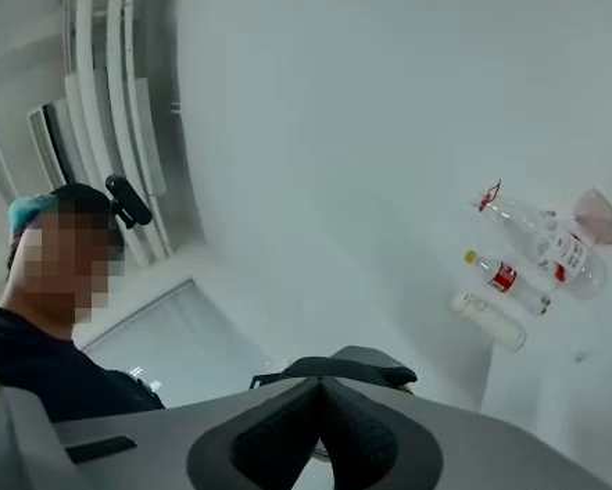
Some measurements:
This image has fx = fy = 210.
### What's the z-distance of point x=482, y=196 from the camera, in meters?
I'd estimate 0.324 m.

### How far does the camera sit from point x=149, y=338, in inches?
Maybe 47.1 in.

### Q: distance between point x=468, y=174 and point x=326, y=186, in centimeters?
Around 42.5 cm, point to point.

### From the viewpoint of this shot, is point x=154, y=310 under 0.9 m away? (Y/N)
N

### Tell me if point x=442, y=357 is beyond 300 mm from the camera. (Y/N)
Y

